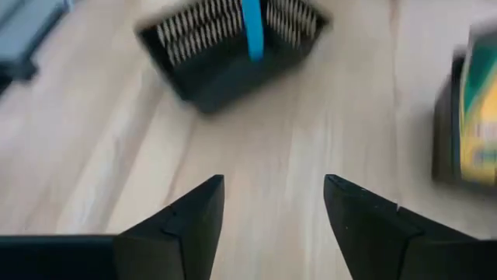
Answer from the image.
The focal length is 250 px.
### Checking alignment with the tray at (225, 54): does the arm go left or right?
left

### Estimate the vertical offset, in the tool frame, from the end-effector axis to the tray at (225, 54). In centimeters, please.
4.7 up

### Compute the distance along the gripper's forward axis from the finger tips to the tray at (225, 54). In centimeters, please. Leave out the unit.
20.6

